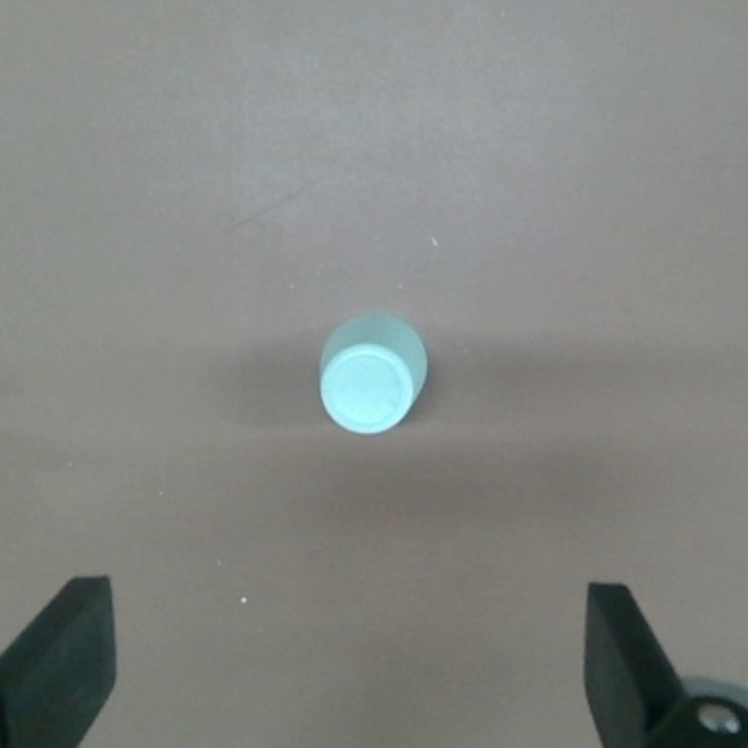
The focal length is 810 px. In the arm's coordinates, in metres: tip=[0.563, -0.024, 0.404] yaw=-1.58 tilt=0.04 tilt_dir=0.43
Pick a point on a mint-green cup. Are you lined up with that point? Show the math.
Mint-green cup: pixel (376, 363)
Going straight down, the gripper lands at: (397, 364)
Error right in the picture ~ -0.012 m
Error up in the picture ~ 0.001 m
Picture right, in the arm's axes = (cos(yaw), sin(yaw)) = (cos(-1.58), sin(-1.58)) = (-0.009, -1.000)
Picture up, in the arm's axes = (-sin(yaw), cos(yaw)) = (1.000, -0.009)
Move = error right * picture right + error up * picture up = -0.012 * (-0.009, -1.000) + 0.001 * (1.000, -0.009) = (0.001, 0.012) m
New position = tip + move = (0.563, -0.024) + (0.001, 0.012) = (0.564, -0.012) m
Distance to move = sqrt(0.001**2 + 0.012**2) = 0.012 m
Lined up (within 0.02 m)? 0.012 < 0.02, so yes
